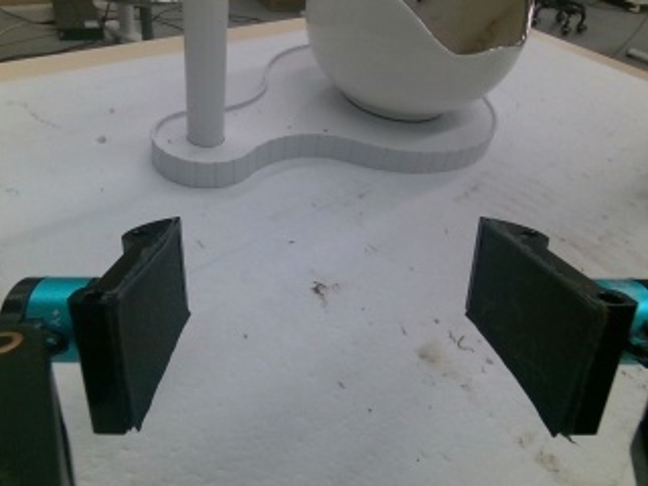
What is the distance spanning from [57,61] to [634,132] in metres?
0.458

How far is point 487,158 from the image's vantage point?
30.4cm

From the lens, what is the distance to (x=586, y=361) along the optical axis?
0.076 metres

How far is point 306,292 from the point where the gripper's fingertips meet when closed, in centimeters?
7.9

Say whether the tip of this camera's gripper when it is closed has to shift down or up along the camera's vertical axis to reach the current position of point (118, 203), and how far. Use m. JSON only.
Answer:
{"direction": "up", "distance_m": 0.027}

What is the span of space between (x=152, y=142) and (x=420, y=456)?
0.193 metres

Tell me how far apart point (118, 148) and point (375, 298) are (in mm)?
165

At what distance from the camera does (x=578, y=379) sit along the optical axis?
0.254 feet

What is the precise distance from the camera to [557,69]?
0.468 m

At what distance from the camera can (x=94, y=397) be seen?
7.5cm

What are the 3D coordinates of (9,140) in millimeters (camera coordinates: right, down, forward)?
(-174, -57, 228)

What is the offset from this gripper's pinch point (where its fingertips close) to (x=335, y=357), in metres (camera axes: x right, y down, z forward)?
(0.003, 0.037, 0.056)

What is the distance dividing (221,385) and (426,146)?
191mm

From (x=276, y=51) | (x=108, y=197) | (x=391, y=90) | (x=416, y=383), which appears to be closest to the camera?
(x=416, y=383)

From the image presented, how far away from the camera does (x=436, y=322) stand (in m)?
0.193

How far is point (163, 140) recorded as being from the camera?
0.232m

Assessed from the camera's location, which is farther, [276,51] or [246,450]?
[276,51]

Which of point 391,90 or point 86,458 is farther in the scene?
point 391,90

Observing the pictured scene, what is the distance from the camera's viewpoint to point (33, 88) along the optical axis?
10.61 inches

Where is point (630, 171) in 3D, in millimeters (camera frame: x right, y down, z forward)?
(218, -51, 329)

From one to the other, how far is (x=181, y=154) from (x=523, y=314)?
0.612 ft

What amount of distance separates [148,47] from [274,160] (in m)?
0.188

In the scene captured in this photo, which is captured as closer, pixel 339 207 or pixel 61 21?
pixel 339 207

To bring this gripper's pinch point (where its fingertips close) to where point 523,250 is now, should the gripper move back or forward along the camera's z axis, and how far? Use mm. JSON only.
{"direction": "back", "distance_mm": 22}

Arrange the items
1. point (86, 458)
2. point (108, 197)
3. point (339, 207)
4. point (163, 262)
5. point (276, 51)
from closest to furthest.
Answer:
point (163, 262), point (86, 458), point (108, 197), point (339, 207), point (276, 51)

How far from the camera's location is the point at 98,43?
179.5cm

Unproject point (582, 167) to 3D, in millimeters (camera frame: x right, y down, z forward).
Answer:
(179, -53, 320)
